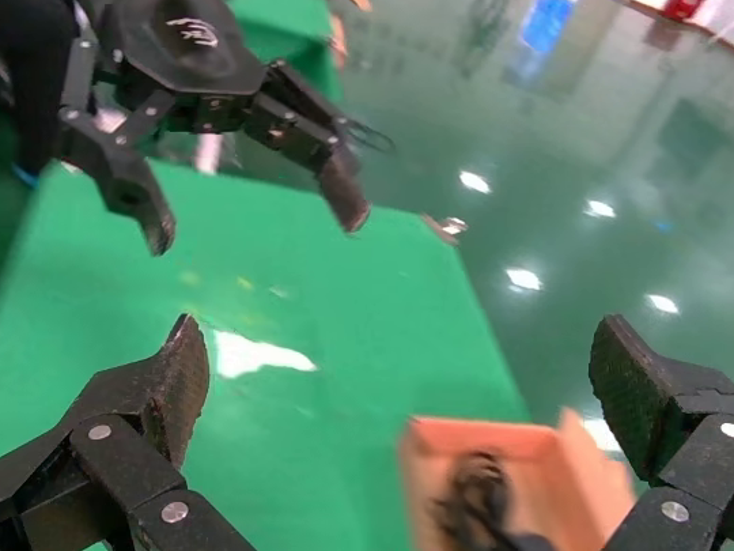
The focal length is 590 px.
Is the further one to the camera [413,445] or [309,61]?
[309,61]

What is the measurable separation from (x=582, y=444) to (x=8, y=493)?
2.117 ft

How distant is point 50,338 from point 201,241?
22.7cm

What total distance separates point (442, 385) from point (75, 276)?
1.384 feet

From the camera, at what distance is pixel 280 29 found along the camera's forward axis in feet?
5.044

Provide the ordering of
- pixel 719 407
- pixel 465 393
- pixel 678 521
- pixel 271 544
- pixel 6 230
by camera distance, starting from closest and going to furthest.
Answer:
pixel 678 521
pixel 719 407
pixel 271 544
pixel 465 393
pixel 6 230

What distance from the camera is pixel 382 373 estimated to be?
2.189ft

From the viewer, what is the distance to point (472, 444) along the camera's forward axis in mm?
614

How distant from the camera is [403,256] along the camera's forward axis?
33.70 inches

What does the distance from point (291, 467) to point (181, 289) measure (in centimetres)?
24.5

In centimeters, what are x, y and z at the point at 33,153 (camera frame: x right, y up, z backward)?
(-84.2, 30.8, -148.4)

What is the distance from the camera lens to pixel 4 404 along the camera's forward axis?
0.492 meters

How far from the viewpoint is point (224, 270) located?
2.328ft

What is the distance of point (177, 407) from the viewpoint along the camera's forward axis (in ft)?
0.390

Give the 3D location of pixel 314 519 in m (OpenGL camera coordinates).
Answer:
(-0.046, -0.213, -0.512)

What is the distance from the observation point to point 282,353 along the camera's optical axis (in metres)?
0.640

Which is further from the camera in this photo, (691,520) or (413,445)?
(413,445)

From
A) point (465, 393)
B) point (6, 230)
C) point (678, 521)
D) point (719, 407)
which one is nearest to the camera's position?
point (678, 521)

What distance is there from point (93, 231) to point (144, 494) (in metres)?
0.669

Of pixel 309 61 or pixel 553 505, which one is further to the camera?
pixel 309 61

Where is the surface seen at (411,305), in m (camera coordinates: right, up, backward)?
(0.057, -0.040, -0.779)

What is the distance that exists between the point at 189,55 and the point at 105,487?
0.245 metres

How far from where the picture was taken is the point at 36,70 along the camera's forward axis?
1.339 m
